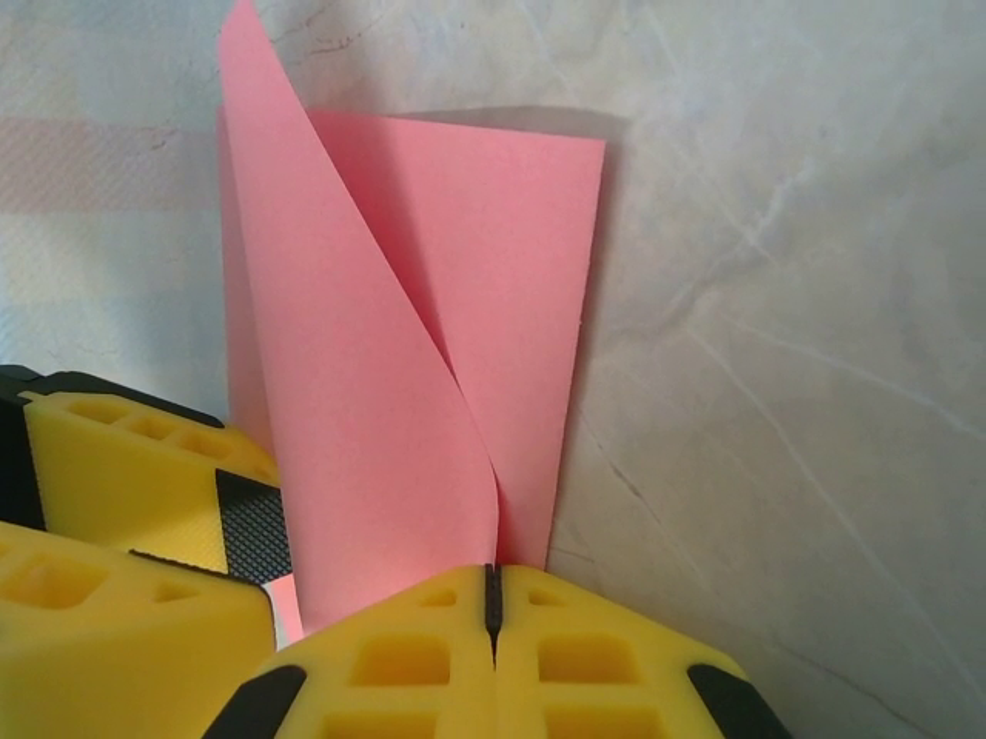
Q1. Straight-line distance, gripper fingertips to the paper at 401,339?
A1. ~4.2 cm

